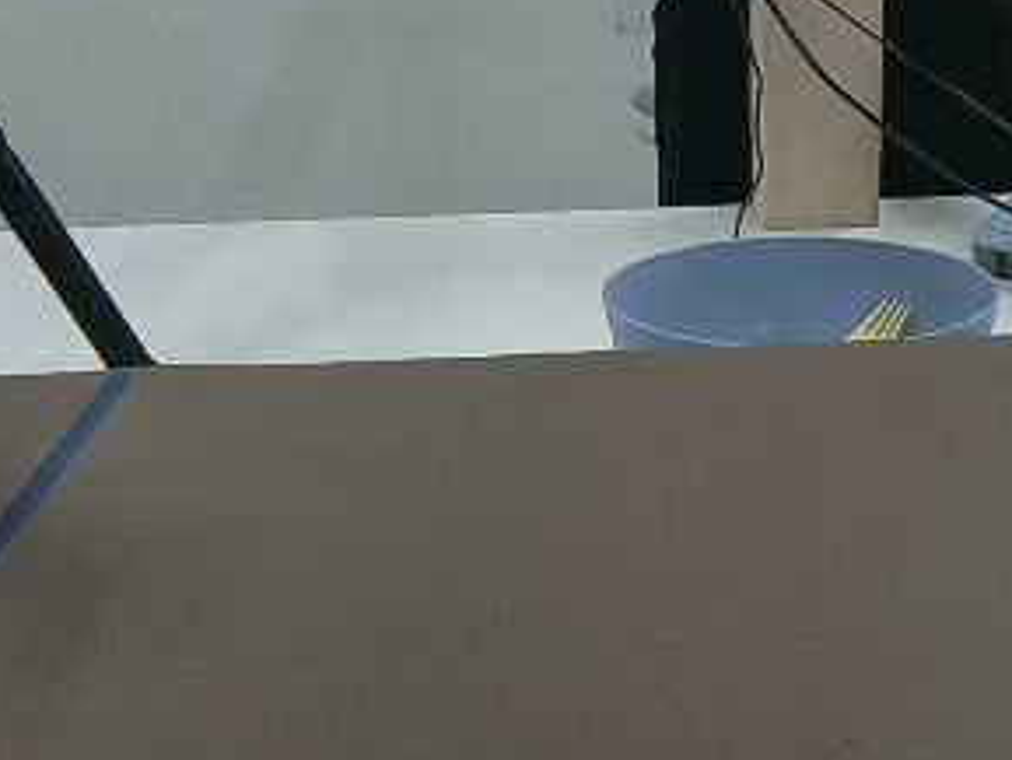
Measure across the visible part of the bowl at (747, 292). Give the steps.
Real size ≈ 19.6 cm
Edges: (603, 297), (992, 281)
Size in the image = √((992 - 603)² + (297 - 281)²) = 389 px
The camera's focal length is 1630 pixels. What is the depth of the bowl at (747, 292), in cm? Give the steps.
Depth = focal length × real size / size in the image = 1630 × 19.6 / 389 = 82.1 cm
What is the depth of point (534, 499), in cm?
55.9
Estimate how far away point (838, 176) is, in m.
1.27
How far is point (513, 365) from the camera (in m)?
0.69
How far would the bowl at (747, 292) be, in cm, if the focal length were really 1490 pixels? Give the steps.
Depth = focal length × real size / size in the image = 1490 × 19.6 / 389 = 75.1 cm
